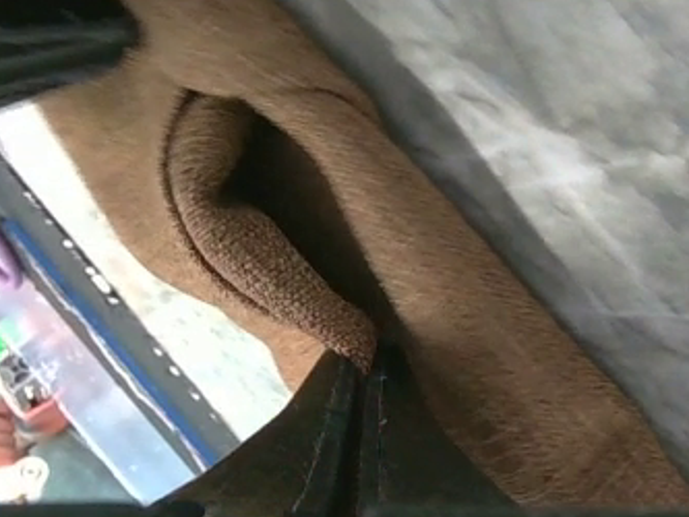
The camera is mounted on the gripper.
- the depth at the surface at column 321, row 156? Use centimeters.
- It's roughly 12.4 centimeters from the lens.
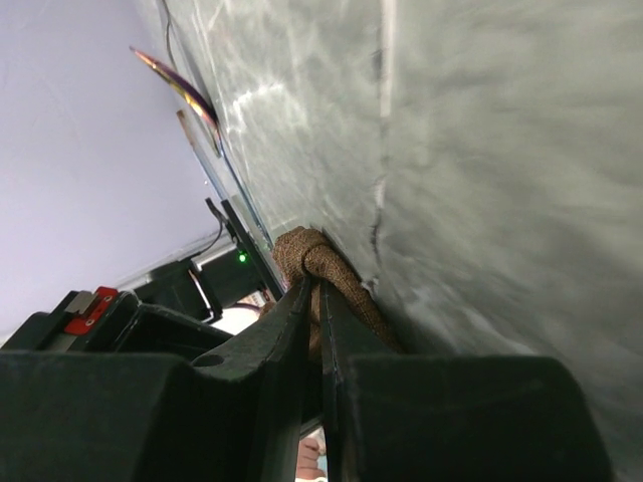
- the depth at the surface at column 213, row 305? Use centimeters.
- It's roughly 47.1 centimeters from the lens.
